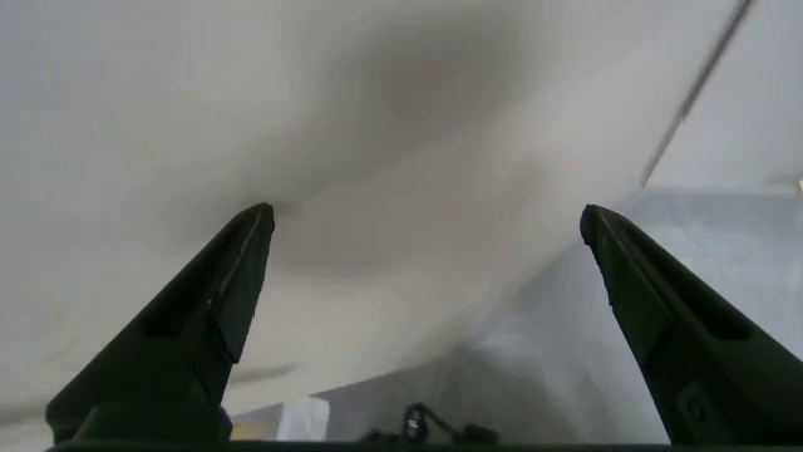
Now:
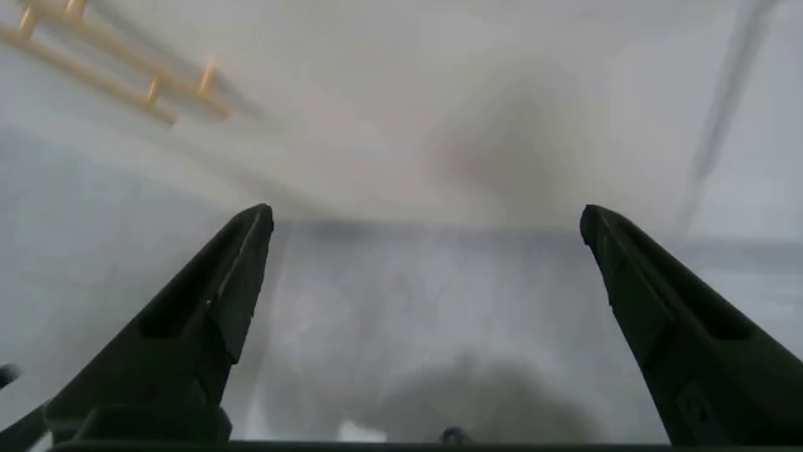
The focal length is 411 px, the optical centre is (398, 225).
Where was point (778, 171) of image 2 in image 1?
[766, 102]
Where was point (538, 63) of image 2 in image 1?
out of view
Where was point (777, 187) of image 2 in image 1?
[758, 122]
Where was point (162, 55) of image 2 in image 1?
out of view
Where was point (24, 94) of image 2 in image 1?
out of view
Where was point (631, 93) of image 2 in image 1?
out of view
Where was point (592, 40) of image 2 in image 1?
out of view
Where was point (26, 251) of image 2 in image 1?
out of view
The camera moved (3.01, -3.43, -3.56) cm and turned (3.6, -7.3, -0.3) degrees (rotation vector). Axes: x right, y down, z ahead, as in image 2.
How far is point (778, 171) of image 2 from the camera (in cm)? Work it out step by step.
In image 1: (766, 102)
Lens distortion: small
Corrected for the turn = (766, 102) rotated by (-3.6, 7.3, 0.3) degrees = (865, 117)
Disparity in x = 865 - 778 = 87 px
Pixels from centre = 865 - 398 = 467 px
Depth = (focal length * move right - pixels from centre * move ahead) / disparity = (411 * 3.01 - 467 * (-3.56)) / 87 = (1237.11 - (-1662.52)) / 87 = 2899.63 / 87 = 33.3 cm
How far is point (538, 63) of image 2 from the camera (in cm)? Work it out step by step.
In image 1: out of view, so can't triangulate
Depth by eye ~ 25.6 cm
